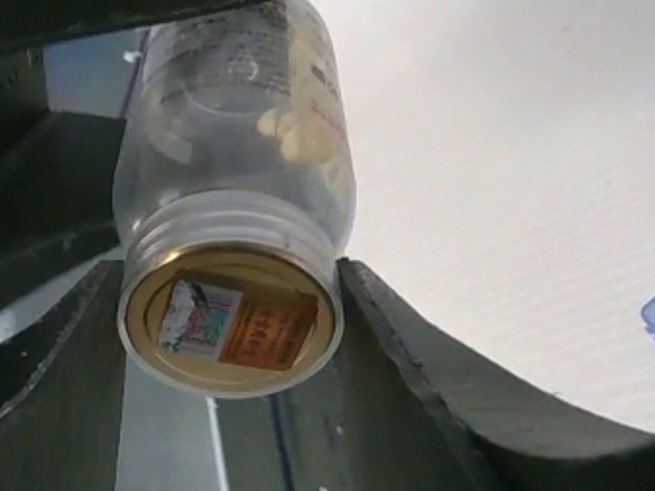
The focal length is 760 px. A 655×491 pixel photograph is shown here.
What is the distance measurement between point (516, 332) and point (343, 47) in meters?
0.200

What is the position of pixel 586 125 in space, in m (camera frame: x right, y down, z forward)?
(0.114, -0.054, 0.347)

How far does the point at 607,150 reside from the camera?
0.340m

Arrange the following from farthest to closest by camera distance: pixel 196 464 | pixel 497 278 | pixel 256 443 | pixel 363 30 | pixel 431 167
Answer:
pixel 196 464
pixel 256 443
pixel 363 30
pixel 431 167
pixel 497 278

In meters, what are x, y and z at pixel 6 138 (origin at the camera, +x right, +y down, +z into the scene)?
(-0.090, -0.030, 0.202)

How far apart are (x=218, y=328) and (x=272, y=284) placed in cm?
1.3

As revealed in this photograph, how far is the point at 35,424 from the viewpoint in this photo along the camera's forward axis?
7.0 cm

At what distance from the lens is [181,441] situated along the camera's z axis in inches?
21.84

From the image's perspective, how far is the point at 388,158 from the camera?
1.410 ft

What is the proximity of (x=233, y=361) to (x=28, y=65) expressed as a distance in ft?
0.404

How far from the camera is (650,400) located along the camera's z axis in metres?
0.324

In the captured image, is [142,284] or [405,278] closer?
[142,284]

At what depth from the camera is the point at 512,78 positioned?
375 mm

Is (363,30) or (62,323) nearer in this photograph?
(62,323)

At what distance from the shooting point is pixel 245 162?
136 millimetres

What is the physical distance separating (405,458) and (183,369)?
0.233 ft

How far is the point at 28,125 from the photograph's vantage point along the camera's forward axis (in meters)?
0.212

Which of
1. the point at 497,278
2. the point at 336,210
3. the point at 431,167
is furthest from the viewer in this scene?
the point at 431,167

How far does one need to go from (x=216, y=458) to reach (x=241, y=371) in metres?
0.415

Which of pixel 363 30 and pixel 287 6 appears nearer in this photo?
pixel 287 6

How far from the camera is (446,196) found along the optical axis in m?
0.400

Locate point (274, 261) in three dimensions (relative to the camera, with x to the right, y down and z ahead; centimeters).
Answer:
(-0.9, 0.2, 12.2)

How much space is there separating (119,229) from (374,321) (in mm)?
65
